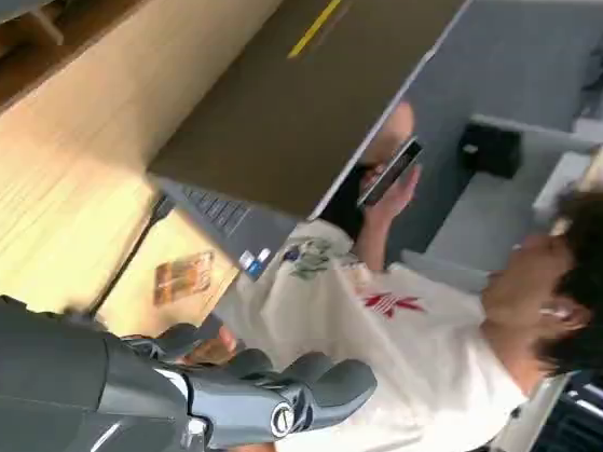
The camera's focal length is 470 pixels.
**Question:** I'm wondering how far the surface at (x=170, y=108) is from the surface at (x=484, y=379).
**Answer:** I get 580 millimetres.

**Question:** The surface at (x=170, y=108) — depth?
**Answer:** Roughly 450 millimetres.

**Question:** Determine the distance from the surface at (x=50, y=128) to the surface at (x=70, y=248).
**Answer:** Just about 119 millimetres.

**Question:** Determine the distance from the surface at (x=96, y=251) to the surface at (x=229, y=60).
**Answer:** The distance is about 238 millimetres.

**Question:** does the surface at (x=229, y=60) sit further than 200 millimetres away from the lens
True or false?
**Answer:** True

